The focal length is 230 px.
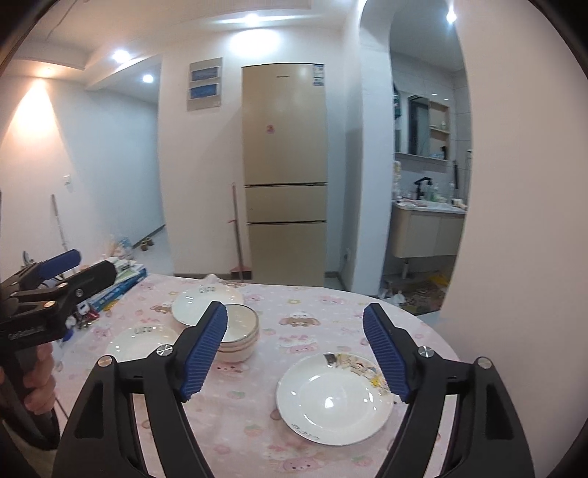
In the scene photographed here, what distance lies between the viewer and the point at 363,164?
1390mm

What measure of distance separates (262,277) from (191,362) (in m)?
1.547

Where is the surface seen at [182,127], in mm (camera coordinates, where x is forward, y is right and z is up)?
(1619, -974, 1037)

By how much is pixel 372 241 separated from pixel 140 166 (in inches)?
138.83

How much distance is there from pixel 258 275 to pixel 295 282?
0.273 metres

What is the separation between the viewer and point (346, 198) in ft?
6.056

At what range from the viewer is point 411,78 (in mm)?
1481

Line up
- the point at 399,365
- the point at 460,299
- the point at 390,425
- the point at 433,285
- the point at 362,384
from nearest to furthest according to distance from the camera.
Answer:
1. the point at 399,365
2. the point at 390,425
3. the point at 362,384
4. the point at 460,299
5. the point at 433,285

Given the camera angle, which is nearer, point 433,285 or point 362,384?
point 362,384

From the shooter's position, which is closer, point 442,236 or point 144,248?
point 442,236

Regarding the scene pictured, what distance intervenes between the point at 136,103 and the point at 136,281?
3.495m

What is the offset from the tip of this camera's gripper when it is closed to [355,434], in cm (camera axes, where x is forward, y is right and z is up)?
(12.3, 9.8, -26.0)

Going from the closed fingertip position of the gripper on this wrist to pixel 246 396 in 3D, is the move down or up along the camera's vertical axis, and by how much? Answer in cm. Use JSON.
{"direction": "down", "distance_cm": 23.3}

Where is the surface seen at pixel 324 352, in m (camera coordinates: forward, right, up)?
(0.444, 0.068, -0.228)

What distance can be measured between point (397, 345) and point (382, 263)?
1718 millimetres

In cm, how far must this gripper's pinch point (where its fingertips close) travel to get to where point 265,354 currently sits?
37.0

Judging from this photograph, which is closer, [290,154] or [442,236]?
[290,154]

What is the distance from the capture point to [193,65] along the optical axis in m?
1.398

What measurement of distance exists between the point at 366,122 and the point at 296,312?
4.296ft

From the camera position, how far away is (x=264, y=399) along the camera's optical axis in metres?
0.329

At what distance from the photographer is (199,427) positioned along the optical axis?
0.848ft

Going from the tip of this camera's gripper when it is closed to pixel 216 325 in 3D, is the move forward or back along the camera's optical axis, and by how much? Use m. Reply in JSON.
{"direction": "back", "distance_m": 0.033}

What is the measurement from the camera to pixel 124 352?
36.5 centimetres

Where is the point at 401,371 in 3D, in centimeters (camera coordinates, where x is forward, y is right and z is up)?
(6.8, 4.1, -4.8)

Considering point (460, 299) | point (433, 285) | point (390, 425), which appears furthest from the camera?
point (433, 285)

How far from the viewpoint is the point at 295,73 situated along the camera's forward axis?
3.610ft

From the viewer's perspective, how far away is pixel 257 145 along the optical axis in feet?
4.172
